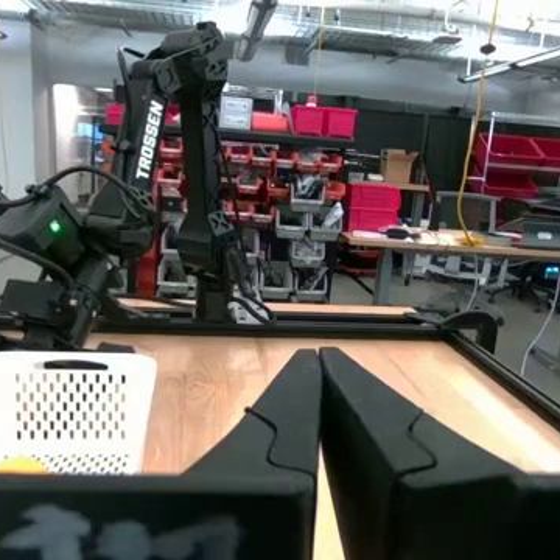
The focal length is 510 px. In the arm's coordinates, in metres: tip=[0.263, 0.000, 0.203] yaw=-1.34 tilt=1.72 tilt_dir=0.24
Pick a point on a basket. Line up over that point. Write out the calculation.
Basket: pixel (13, 409)
Spot straight below the gripper: below the picture
Error right in the picture: about -0.218 m
Error up in the picture: about 0.292 m
Picture right, in the arm's axes = (cos(yaw), sin(yaw)) = (cos(-1.34), sin(-1.34)) = (0.229, -0.973)
Picture up, in the arm's axes = (-sin(yaw), cos(yaw)) = (0.973, 0.229)
Move = error right * picture right + error up * picture up = -0.218 * (0.229, -0.973) + 0.292 * (0.973, 0.229) = (0.234, 0.279) m
New position = tip + move = (0.263, 0.000) + (0.234, 0.279) = (0.497, 0.279) m
Length of the move = sqrt(0.234^2 + 0.279^2) = 0.364 m
Lined up already (within 0.02 m)? 0.364 >= 0.02, so no
